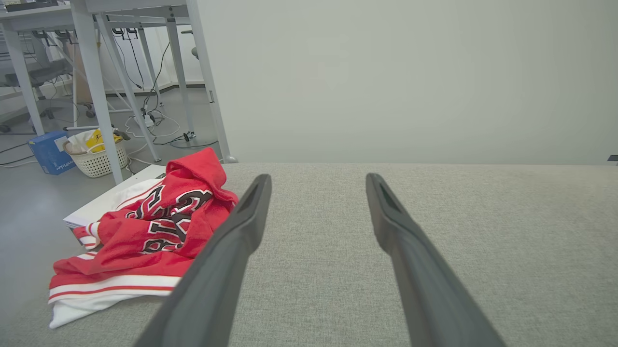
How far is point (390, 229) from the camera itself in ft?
0.259

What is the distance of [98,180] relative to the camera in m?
1.168

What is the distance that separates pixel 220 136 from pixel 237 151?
69 millimetres

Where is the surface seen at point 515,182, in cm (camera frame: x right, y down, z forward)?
(35.1, 2.9, 38.6)

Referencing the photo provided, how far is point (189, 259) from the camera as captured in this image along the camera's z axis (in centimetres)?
25.7

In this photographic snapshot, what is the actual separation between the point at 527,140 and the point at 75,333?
0.959m

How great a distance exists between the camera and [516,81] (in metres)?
0.556

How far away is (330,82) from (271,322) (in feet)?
1.800

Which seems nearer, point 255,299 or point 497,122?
point 255,299

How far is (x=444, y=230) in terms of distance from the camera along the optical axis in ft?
0.961

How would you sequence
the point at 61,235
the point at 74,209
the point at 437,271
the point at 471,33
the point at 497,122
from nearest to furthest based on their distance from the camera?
the point at 437,271, the point at 471,33, the point at 497,122, the point at 61,235, the point at 74,209

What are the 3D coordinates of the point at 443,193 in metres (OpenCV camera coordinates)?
(0.209, 0.044, 0.360)

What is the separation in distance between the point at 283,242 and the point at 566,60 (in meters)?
0.758

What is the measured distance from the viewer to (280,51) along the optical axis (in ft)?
1.931

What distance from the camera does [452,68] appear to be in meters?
0.561

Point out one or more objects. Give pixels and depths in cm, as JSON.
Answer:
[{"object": "basket", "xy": [94, 157], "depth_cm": 114.4}]

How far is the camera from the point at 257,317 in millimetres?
216

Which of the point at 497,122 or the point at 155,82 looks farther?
the point at 155,82
